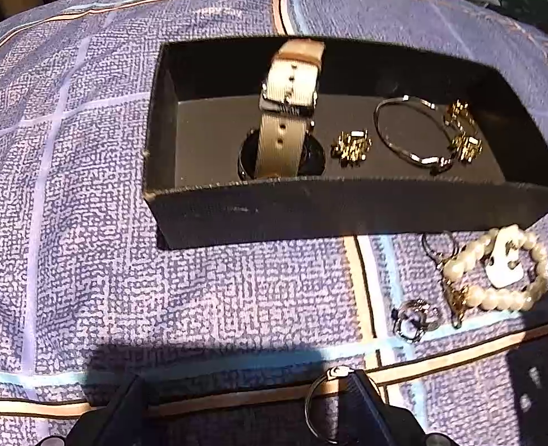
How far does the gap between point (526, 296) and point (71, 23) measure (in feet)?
1.24

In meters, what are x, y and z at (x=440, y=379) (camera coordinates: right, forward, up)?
(0.071, 0.120, -0.062)

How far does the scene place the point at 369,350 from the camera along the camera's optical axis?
12.5 cm

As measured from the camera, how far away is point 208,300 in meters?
0.13

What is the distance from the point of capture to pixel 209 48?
155 mm

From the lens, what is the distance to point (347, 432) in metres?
0.11

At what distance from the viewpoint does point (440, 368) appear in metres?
0.12

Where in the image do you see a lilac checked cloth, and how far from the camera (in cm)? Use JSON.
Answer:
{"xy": [25, 244], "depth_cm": 13.4}

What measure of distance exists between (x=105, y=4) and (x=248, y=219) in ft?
0.91

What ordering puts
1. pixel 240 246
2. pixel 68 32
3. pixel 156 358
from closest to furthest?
pixel 156 358 → pixel 240 246 → pixel 68 32

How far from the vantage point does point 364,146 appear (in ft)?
0.55

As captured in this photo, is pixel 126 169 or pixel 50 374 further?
pixel 126 169

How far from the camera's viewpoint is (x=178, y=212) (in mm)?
116

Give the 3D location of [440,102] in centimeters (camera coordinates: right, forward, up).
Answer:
(10.9, 20.1, 8.4)

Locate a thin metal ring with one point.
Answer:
[325, 407]

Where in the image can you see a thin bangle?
[409,132]

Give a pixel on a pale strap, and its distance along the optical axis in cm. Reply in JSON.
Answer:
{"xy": [285, 122], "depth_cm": 11.9}

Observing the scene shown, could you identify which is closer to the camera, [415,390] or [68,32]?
[415,390]

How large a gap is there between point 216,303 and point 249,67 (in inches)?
4.82

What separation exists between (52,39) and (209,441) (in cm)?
31.0

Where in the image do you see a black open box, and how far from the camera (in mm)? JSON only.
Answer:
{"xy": [339, 210], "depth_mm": 131}

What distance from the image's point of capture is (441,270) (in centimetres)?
14.7

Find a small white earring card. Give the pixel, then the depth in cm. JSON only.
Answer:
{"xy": [506, 262], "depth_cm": 14.9}
